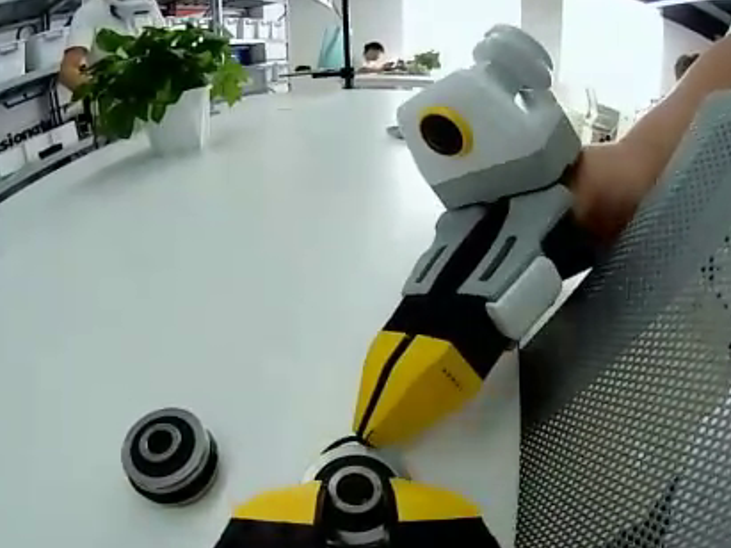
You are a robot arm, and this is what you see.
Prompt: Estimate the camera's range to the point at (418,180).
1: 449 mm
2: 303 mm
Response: 1

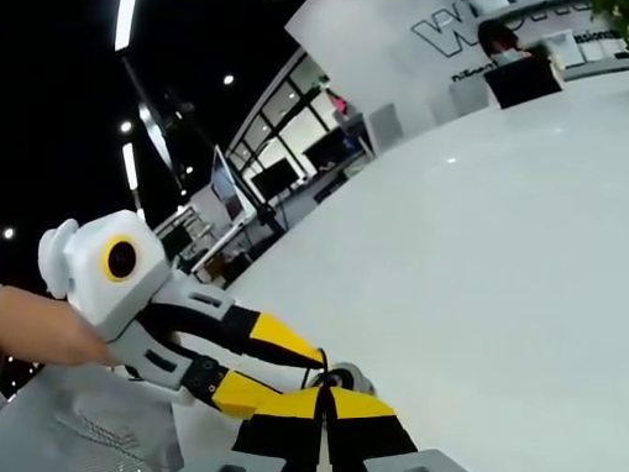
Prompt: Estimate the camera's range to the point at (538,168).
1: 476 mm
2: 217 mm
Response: 2

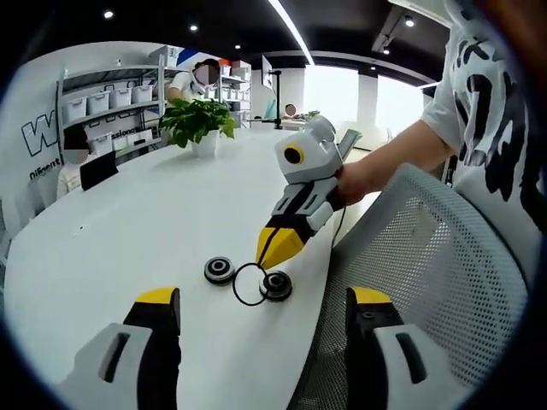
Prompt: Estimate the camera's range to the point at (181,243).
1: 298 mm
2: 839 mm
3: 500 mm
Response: 1

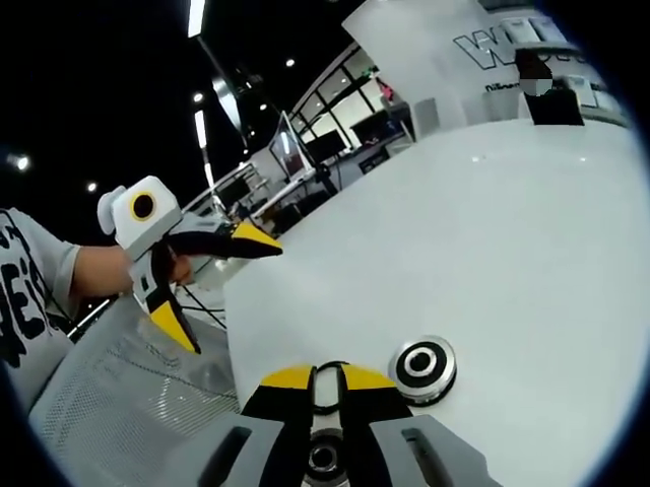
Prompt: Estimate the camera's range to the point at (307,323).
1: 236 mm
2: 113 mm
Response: 1

